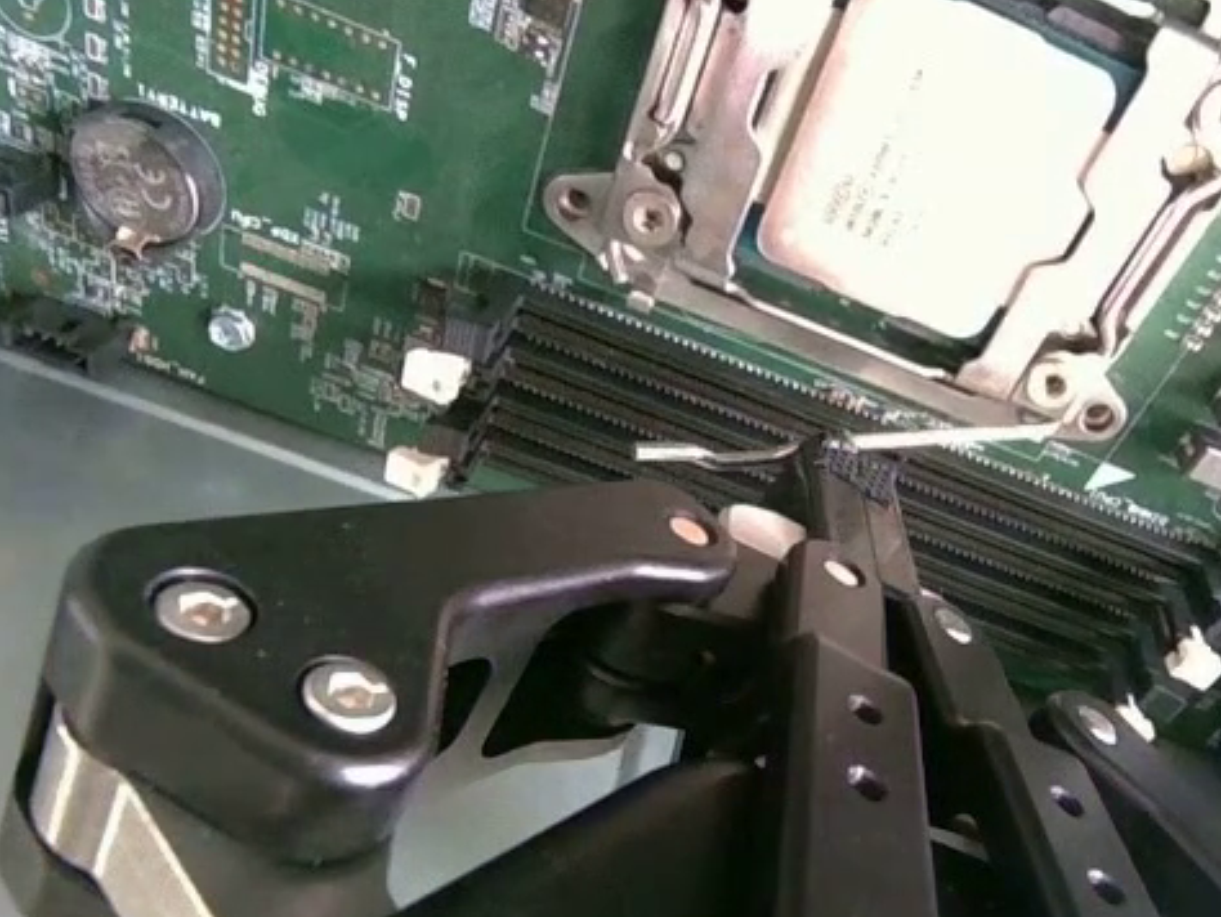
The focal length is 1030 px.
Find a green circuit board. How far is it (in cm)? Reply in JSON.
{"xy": [343, 104], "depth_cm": 15.5}
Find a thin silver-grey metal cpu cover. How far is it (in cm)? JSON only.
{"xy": [1181, 142], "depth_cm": 14.3}
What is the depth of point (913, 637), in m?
0.124
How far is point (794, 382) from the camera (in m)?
0.177
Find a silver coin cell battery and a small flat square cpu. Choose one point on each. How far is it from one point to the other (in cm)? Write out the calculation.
Silver coin cell battery: at (140, 173), depth: about 15.9 cm
Small flat square cpu: at (962, 158), depth: about 14.3 cm
Gap across the image: about 12.6 cm
Depth gap = 15.9 - 14.3 = 1.6 cm
Total distance = sqrt(gap across the image^2 + depth gap^2) = sqrt(12.6^2 + 1.6^2) = 12.7 cm
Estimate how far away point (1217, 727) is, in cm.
22.0
